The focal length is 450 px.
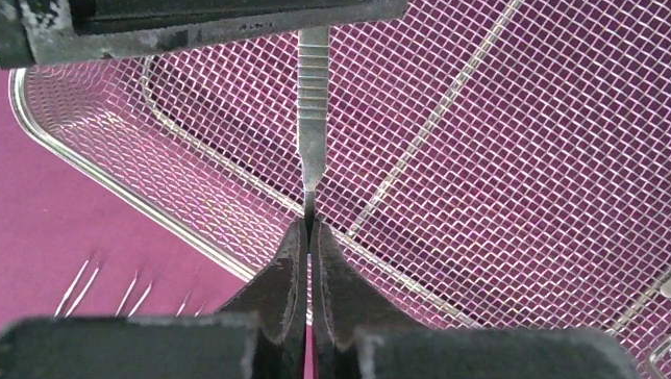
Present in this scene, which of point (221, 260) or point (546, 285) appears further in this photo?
point (546, 285)

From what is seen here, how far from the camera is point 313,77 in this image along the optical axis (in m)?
0.13

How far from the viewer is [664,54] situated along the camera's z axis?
8.77 inches

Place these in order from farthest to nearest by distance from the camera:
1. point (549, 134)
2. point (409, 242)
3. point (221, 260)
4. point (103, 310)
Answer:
point (103, 310) > point (409, 242) > point (549, 134) > point (221, 260)

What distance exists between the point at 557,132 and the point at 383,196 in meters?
0.10

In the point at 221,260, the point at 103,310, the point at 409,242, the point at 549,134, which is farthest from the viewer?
the point at 103,310

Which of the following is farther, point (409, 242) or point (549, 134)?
point (409, 242)

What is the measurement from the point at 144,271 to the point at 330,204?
0.439ft

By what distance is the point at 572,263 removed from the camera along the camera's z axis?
0.25 meters

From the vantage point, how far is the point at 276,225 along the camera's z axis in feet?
0.86

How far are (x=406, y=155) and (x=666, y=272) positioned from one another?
15.2 cm

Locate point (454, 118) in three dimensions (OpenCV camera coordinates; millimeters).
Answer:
(64, -38, 244)

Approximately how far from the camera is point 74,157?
7.97 inches

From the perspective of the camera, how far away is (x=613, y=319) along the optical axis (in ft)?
0.84

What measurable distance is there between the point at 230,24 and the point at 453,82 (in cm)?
18.2

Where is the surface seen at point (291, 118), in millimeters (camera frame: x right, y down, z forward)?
(-25, -40, 253)

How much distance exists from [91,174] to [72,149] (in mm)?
16

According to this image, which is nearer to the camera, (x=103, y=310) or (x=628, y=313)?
(x=628, y=313)

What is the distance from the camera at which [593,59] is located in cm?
22.7

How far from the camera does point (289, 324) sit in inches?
2.75

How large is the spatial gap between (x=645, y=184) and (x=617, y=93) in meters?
0.05

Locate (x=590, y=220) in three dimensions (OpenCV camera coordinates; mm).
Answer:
(137, 17, 248)

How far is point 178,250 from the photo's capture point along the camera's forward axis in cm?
28.3
